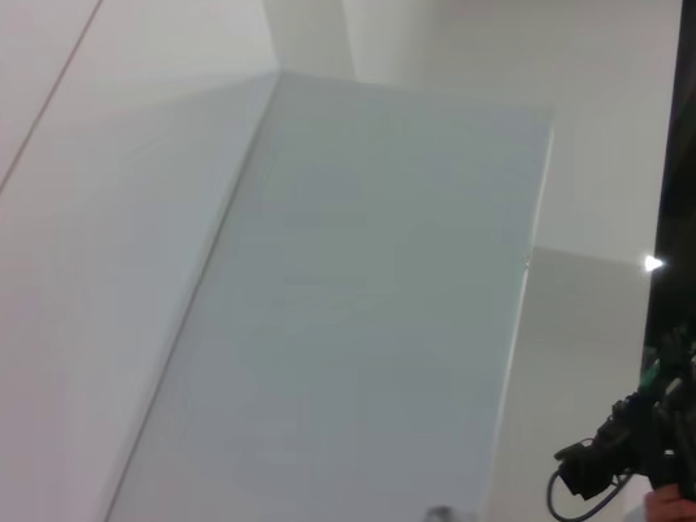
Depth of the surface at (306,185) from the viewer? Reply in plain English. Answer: The surface at (306,185) appears at a camera distance of 101.1 centimetres.
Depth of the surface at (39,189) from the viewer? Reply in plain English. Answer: The surface at (39,189) appears at a camera distance of 63.2 centimetres.
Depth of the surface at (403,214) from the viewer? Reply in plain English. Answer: The surface at (403,214) appears at a camera distance of 98.2 centimetres.
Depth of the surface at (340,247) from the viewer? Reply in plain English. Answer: The surface at (340,247) appears at a camera distance of 96.8 centimetres.
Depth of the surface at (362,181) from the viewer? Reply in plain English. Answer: The surface at (362,181) appears at a camera distance of 100.7 centimetres.
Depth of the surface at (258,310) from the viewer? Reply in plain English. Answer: The surface at (258,310) appears at a camera distance of 93.8 centimetres.
